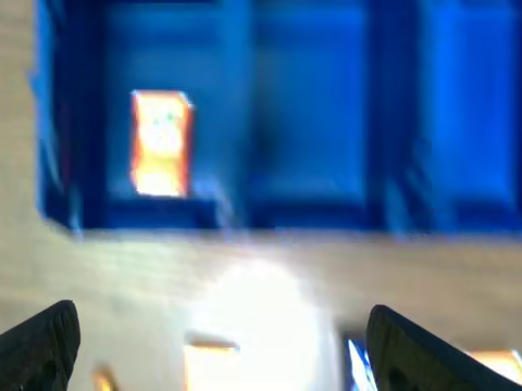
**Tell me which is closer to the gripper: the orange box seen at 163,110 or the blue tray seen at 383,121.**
orange box

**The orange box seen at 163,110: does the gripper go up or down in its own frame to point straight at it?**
up

